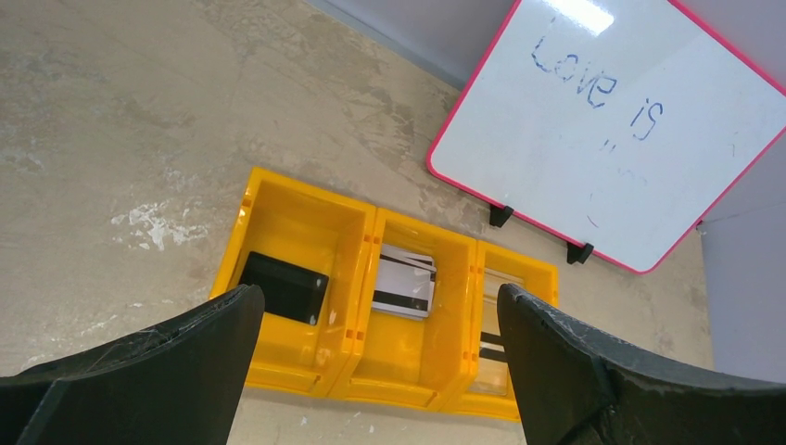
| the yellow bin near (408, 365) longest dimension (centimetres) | 18 |
